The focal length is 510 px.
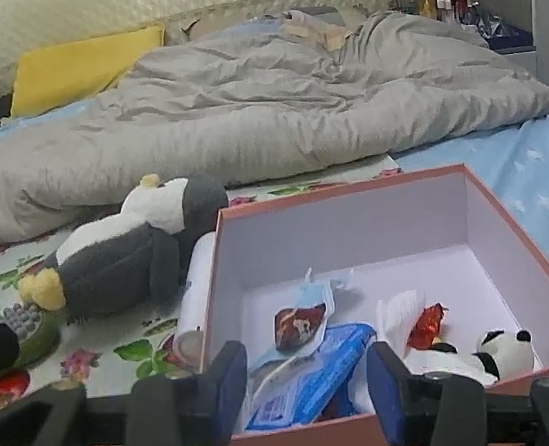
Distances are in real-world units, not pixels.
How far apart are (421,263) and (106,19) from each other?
1802 millimetres

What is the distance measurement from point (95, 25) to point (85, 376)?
176.3 centimetres

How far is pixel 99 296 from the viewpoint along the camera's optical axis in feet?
1.944

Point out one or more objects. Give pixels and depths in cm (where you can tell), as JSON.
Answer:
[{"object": "white roll", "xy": [192, 312]}, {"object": "bottles", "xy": [447, 5], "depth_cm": 198.5}]

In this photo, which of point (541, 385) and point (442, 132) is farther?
point (442, 132)

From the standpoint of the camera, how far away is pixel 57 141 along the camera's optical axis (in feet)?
3.777

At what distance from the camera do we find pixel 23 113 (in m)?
1.766

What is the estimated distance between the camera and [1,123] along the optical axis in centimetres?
178.6

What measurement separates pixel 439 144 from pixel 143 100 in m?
0.718

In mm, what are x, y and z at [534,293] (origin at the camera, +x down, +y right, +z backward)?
(67, 246, -441)

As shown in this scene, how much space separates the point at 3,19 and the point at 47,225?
149.6cm

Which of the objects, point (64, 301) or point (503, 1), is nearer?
point (64, 301)

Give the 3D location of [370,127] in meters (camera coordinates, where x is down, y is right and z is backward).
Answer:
(-0.169, 0.168, -0.887)

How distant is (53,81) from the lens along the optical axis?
5.876 ft

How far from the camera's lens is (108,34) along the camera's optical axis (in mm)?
1951

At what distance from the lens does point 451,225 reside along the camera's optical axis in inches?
24.82

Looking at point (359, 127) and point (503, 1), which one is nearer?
point (359, 127)

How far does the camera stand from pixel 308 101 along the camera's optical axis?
1.040 metres
